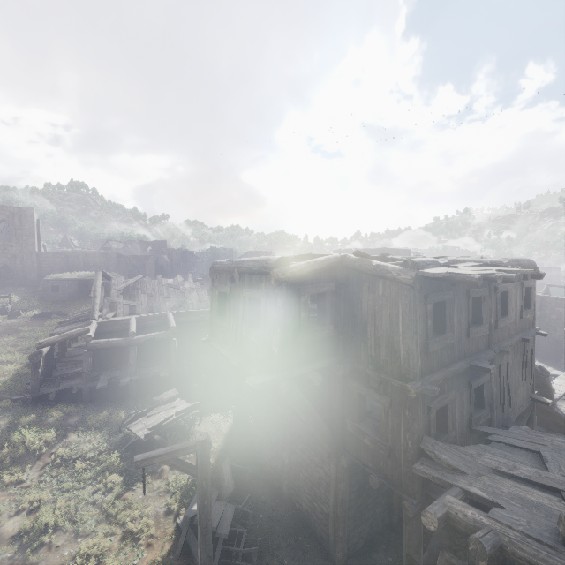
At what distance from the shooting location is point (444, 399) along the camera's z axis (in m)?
7.42

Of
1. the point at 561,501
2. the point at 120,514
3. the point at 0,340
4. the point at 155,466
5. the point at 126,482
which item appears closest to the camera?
the point at 561,501

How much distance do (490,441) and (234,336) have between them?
760 cm

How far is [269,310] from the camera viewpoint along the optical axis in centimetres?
755

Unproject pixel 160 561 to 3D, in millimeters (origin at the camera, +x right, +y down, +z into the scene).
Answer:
(-3466, 7920, 8008)

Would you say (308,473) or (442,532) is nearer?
(442,532)

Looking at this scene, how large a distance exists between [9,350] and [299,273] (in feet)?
88.1

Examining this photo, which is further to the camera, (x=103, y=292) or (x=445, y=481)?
(x=103, y=292)

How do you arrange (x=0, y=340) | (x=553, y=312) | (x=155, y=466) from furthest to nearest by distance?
(x=553, y=312) > (x=0, y=340) > (x=155, y=466)

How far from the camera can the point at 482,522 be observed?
15.6 ft

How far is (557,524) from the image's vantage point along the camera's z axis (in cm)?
420

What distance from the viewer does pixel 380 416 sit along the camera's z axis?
7.41m

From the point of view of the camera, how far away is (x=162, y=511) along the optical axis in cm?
975

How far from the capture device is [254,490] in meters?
10.9

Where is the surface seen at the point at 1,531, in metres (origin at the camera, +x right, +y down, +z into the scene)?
(-8.53, 7.57, 8.57)

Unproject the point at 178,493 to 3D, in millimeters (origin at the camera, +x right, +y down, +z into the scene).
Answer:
(-3835, 7785, 10445)

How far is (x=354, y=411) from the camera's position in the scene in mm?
8133

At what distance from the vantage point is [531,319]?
11.8 m

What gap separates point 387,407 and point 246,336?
4234 millimetres

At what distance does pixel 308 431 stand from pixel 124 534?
6524mm

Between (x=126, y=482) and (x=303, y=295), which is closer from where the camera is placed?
(x=303, y=295)

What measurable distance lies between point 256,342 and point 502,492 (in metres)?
6.07

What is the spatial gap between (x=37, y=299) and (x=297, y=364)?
39.4 meters
